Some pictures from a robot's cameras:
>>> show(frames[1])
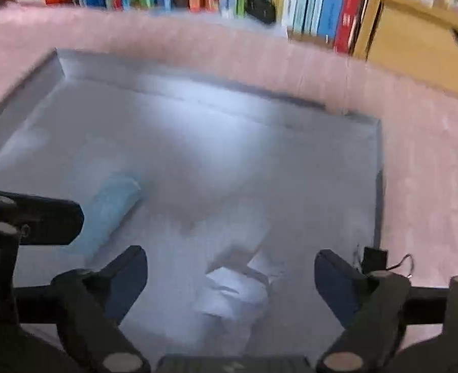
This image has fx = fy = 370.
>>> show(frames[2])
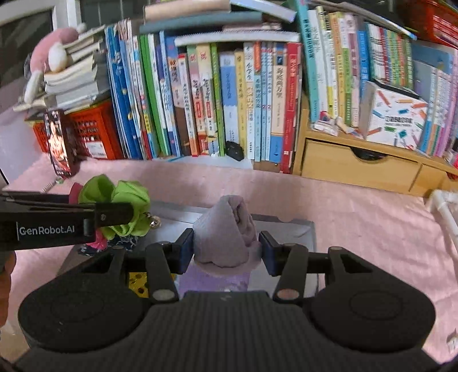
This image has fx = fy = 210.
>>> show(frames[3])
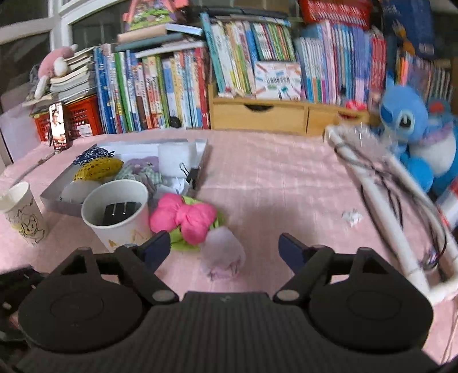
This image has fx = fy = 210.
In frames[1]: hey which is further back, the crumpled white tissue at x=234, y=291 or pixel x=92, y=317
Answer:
the crumpled white tissue at x=234, y=291
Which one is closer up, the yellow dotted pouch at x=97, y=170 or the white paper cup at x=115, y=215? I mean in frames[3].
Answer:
the white paper cup
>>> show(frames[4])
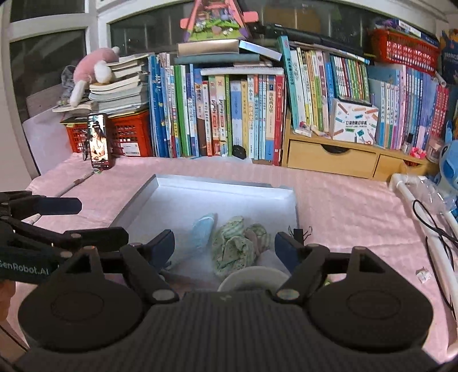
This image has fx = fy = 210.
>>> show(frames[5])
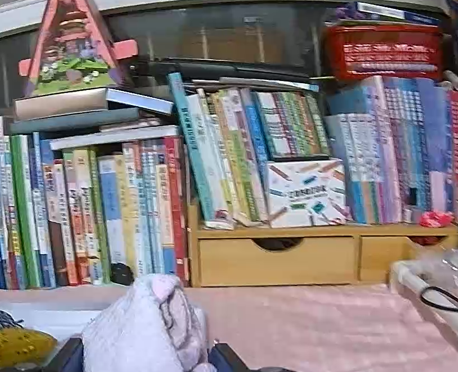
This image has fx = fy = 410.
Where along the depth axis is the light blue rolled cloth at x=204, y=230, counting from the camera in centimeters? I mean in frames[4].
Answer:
31.3 centimetres
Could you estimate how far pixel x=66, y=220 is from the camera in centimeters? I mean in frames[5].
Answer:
61.8 centimetres
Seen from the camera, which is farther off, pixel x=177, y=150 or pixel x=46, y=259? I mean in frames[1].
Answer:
pixel x=177, y=150
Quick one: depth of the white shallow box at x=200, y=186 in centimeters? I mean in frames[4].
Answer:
42.9 centimetres
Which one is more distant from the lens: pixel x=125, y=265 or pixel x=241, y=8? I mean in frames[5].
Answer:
pixel x=241, y=8
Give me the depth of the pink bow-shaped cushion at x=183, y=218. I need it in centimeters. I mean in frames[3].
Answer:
20.7 centimetres
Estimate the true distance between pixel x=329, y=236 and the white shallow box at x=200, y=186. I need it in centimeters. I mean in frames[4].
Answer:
26.3 centimetres
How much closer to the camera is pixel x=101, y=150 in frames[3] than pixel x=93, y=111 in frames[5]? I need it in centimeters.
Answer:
23.0 centimetres
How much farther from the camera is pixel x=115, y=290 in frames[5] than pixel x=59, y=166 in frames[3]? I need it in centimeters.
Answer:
16.1 centimetres
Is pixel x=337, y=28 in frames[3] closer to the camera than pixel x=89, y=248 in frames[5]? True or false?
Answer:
true
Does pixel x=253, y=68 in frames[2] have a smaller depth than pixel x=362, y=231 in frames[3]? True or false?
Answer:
false
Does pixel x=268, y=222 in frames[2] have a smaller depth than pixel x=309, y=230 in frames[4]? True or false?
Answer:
true
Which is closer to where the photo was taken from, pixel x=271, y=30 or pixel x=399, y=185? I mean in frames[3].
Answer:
pixel x=399, y=185
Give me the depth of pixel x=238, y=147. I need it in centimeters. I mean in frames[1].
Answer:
28.2 centimetres
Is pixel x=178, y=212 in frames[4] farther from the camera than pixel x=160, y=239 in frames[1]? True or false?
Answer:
true
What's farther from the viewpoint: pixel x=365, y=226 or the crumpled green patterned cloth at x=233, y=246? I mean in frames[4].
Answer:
pixel x=365, y=226
